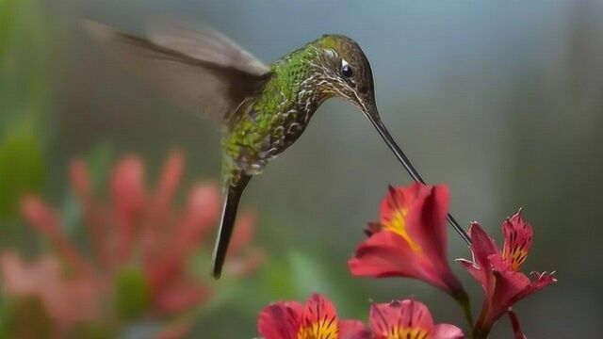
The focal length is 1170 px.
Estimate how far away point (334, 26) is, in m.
0.378
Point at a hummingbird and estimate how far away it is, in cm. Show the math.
Pixel: (251, 97)
Endpoints: (84, 26), (465, 233)
Apparent size = sqrt((465 - 84)^2 + (233 - 26)^2) = 434 px
Physical size ≈ 13.8 cm
Distance from the camera = focal length * physical size / apparent size = 1170 * 13.8 / 434 = 37.2 cm
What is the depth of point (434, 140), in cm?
39.0
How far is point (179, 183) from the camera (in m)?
0.370
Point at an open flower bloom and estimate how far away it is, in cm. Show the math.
Pixel: (502, 269)
Endpoints: (486, 332), (509, 217)
Apparent size = sqrt((509 - 486)^2 + (332 - 217)^2) = 117 px
Physical size ≈ 3.1 cm
Distance from the camera = focal length * physical size / apparent size = 1170 * 3.1 / 117 = 31.0 cm
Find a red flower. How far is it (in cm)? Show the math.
Pixel: (410, 239)
Endpoints: (403, 276), (419, 184)
Apparent size = sqrt((419 - 403)^2 + (276 - 184)^2) = 93 px
Physical size ≈ 2.5 cm
Distance from the camera = focal length * physical size / apparent size = 1170 * 2.5 / 93 = 31.5 cm
